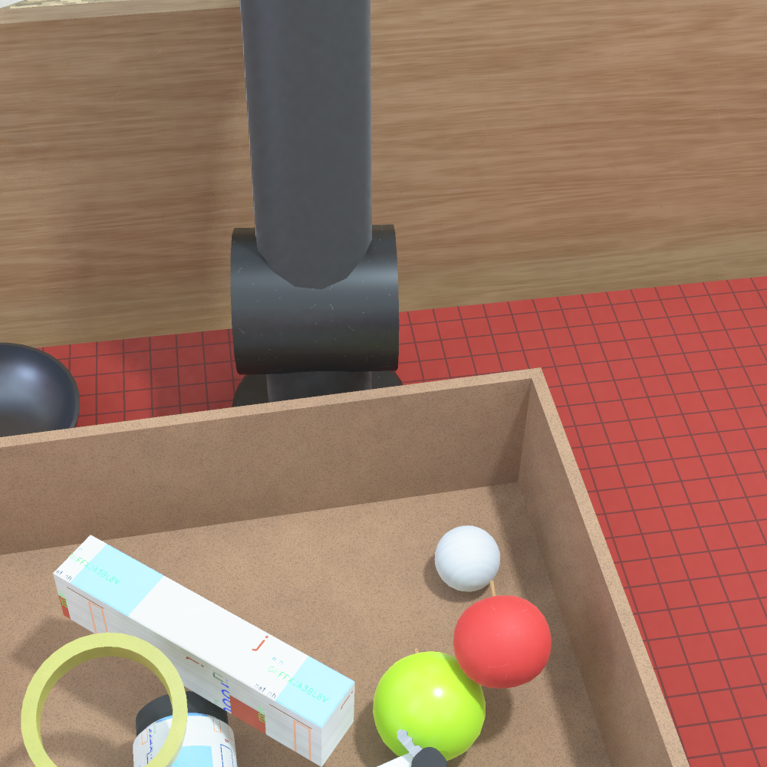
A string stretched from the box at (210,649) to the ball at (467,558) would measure 208 mm.
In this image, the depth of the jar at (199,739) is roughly 777 mm.
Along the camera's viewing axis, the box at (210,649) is 768 mm out.
